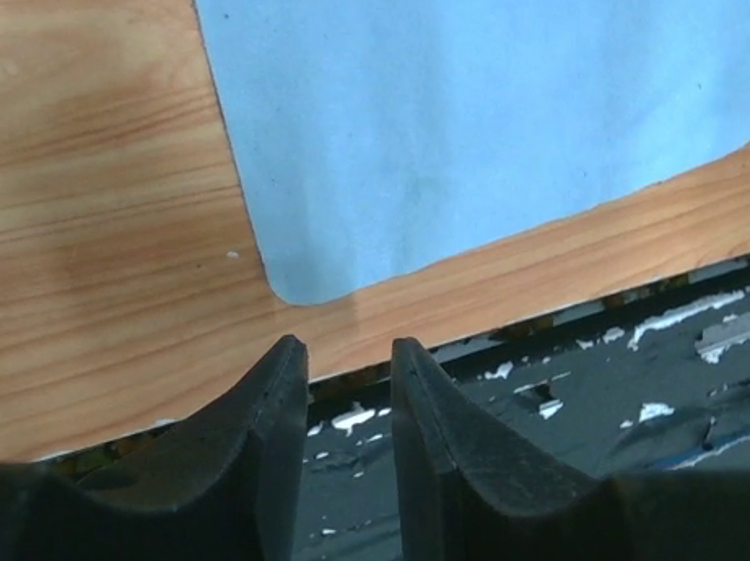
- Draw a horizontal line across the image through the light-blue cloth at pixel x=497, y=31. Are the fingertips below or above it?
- In the image, the fingertips are below the light-blue cloth at pixel x=497, y=31.
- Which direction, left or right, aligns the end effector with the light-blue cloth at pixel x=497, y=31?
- For the light-blue cloth at pixel x=497, y=31, it's right.
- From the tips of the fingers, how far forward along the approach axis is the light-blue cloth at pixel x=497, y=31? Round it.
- Estimated 5 centimetres.
